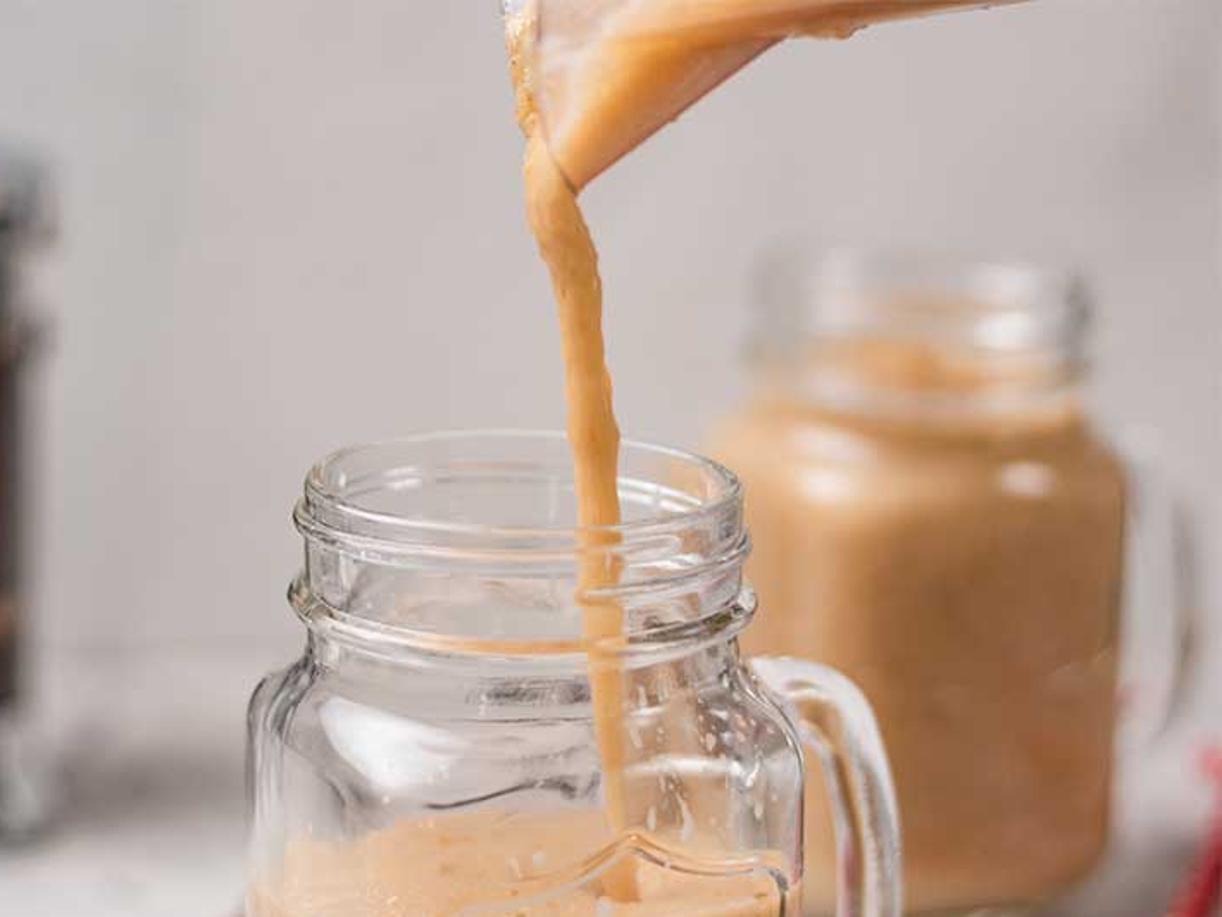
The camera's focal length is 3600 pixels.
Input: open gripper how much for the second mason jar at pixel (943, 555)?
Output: 71 mm
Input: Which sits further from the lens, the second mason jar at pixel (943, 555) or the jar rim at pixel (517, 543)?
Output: the second mason jar
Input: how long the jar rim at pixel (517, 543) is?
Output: 66 mm
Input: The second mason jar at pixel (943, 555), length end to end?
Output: 126 mm
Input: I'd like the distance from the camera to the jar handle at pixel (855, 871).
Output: 564 mm
